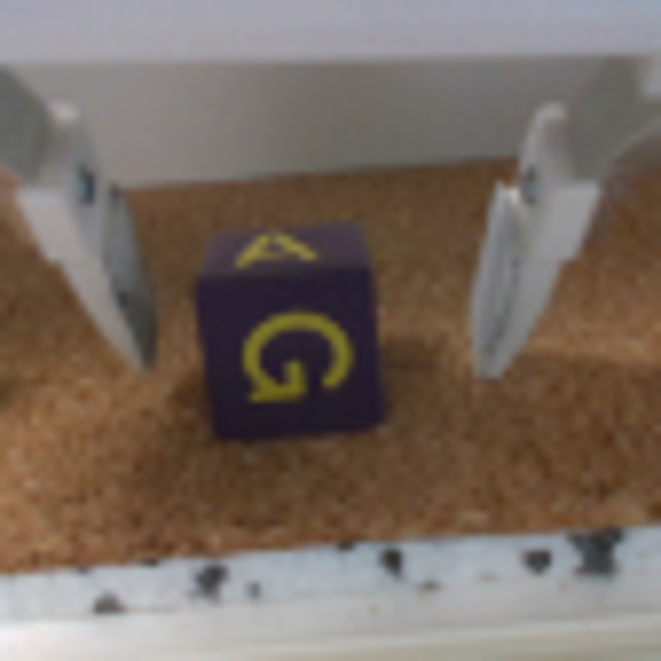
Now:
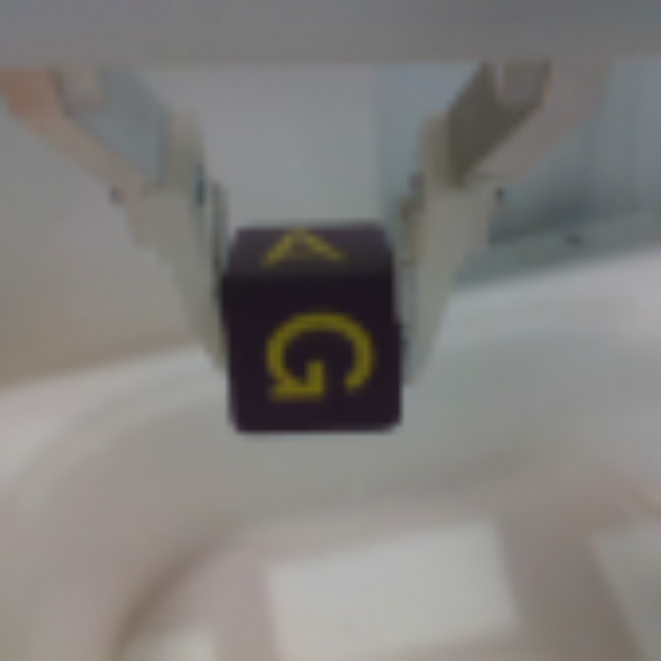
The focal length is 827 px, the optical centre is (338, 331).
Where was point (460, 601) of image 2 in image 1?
out of view
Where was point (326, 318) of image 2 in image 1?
moved
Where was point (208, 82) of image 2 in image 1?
out of view
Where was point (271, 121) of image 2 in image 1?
out of view
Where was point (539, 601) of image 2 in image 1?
out of view
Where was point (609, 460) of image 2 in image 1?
out of view
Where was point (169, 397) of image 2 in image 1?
out of view
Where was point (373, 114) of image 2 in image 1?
out of view
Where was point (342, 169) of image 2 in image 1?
out of view
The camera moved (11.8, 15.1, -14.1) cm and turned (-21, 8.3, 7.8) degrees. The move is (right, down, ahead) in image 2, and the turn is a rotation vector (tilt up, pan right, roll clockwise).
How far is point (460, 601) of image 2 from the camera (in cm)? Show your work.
In image 1: out of view, so can't triangulate
Depth by eye: about 31.5 cm
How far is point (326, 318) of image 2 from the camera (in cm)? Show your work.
In image 1: it moved, so can't triangulate
Depth by eye: about 16.4 cm
